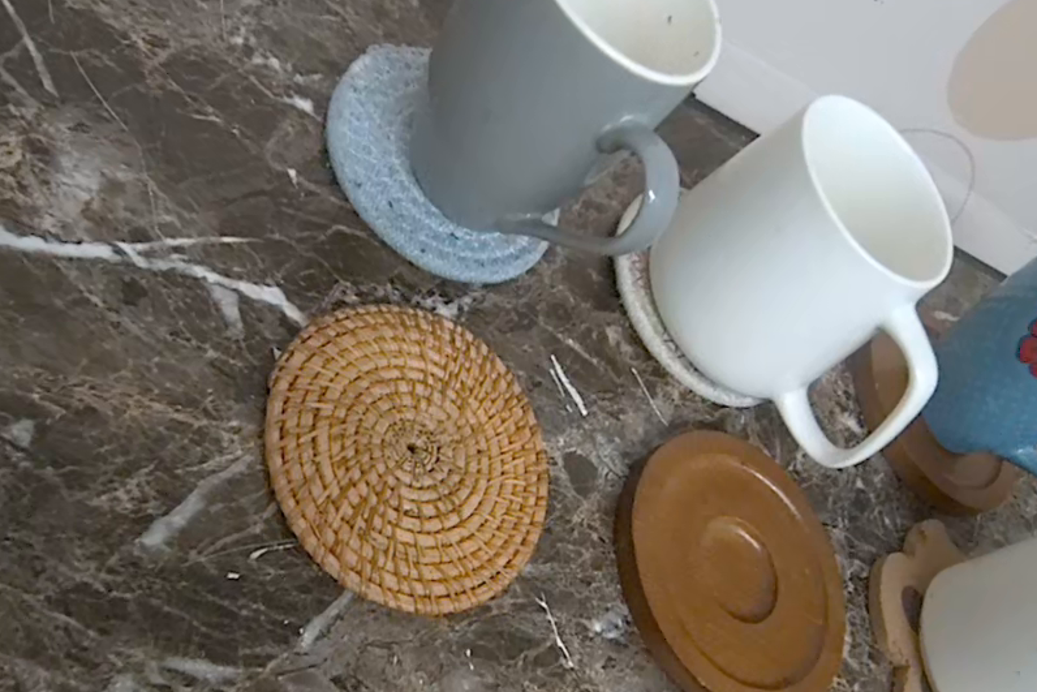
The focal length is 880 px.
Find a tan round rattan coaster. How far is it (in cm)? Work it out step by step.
Location: (408, 465)
Edges: (406, 308), (406, 610)
Apparent size = 610 − 308 = 302 px
Real size ≈ 10.3 cm
Depth = focal length × real size ÷ apparent size = 880 × 10.3 ÷ 302 = 30.0 cm
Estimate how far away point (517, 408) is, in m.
0.33
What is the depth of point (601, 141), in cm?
28.4
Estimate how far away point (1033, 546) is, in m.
0.36
